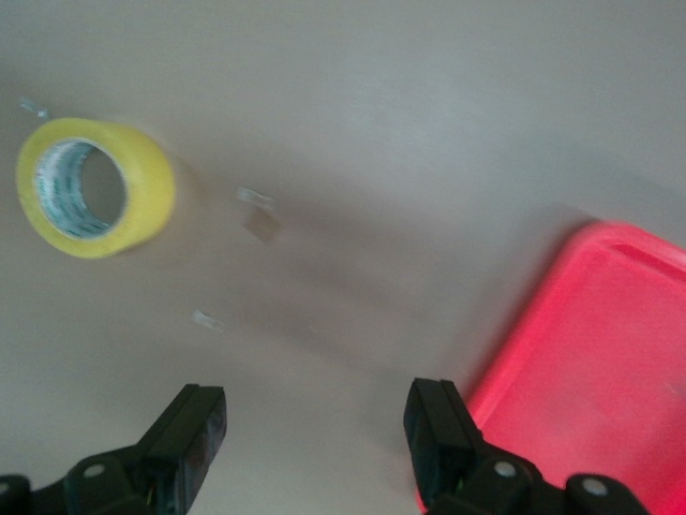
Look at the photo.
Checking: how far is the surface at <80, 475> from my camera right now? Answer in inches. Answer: 4.1in.
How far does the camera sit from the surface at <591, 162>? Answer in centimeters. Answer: 34.1cm.
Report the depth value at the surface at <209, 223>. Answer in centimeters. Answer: 37.9cm.
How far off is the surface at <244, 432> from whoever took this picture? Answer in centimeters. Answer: 43.3cm.
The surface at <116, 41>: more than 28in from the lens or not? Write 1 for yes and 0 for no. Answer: 0
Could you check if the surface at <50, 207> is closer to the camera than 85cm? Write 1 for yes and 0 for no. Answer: 1
